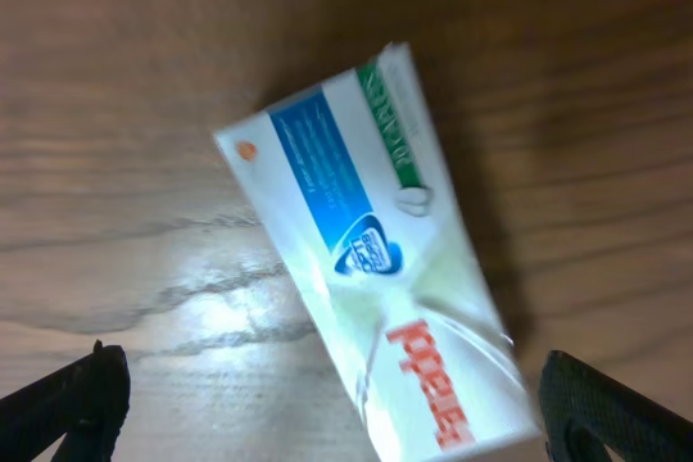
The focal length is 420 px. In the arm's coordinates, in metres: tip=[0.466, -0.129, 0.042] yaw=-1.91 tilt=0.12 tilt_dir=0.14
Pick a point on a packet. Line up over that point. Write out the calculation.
Packet: at (334, 154)
Going straight down, the gripper lands at: (336, 328)
Error right in the image: about 0.000 m
Error up in the image: about 0.049 m
Image right, in the arm's axes = (cos(yaw), sin(yaw)) = (cos(-1.91), sin(-1.91)) = (-0.333, -0.943)
Image up, in the arm's axes = (-sin(yaw), cos(yaw)) = (0.943, -0.333)
Move = error right * image right + error up * image up = 0.000 * (-0.333, -0.943) + 0.049 * (0.943, -0.333) = (0.046, -0.016) m
Goal = tip + move = (0.466, -0.129) + (0.046, -0.016) = (0.512, -0.145) m
Length of the move = sqrt(0.046^2 + (-0.016)^2) = 0.049 m
Lined up before moving (within 0.02 m)? 0.049 >= 0.02, so no
